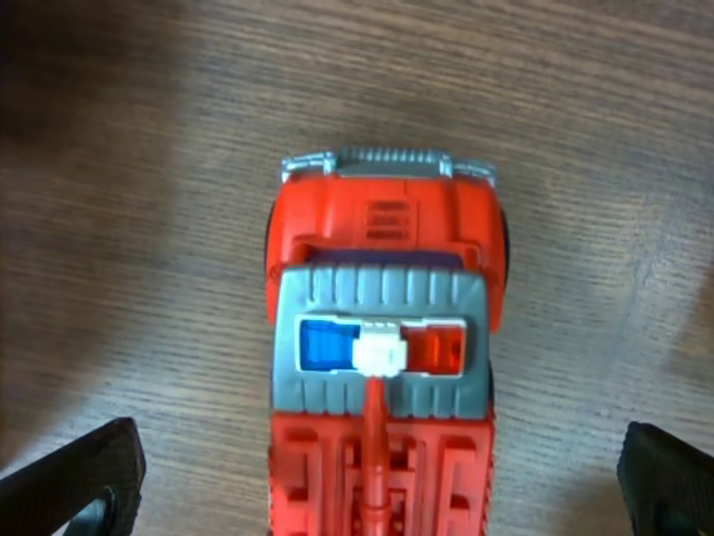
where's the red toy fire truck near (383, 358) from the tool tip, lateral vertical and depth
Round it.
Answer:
Left 0 cm; up 2 cm; forward 0 cm.
